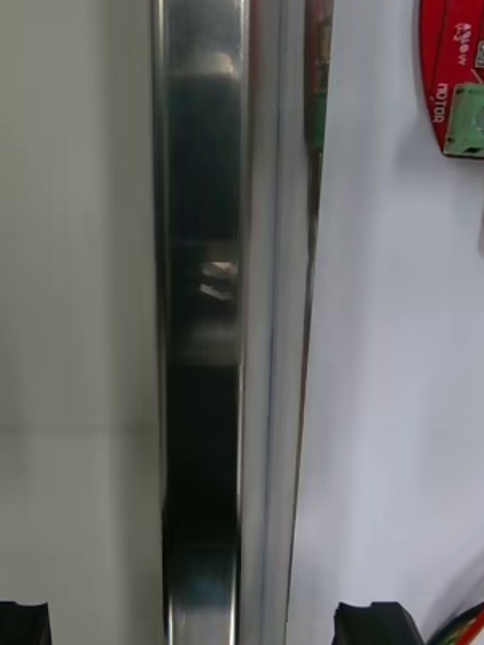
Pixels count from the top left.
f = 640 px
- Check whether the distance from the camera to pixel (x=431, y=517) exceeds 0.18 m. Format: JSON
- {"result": false}
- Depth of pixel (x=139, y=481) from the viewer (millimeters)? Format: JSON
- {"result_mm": 121}
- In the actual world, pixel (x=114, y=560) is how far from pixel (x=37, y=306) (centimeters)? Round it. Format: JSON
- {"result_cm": 5}
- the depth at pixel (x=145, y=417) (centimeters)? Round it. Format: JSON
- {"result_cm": 12}
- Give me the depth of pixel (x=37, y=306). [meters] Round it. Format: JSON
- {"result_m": 0.11}
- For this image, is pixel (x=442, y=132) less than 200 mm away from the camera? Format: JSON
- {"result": true}
